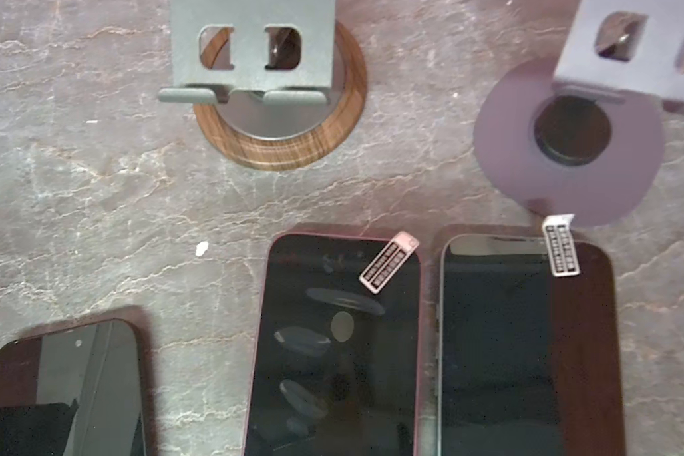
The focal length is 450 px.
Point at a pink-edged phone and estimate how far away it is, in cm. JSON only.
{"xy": [330, 427], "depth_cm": 18.7}
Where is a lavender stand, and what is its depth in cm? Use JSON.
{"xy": [676, 12], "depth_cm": 15.0}
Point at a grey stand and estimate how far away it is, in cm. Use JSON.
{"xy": [260, 48], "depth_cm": 18.1}
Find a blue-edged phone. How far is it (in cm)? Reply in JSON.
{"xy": [523, 427], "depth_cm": 17.9}
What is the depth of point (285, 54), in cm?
18.5
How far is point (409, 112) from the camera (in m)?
0.233
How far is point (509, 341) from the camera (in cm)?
18.8
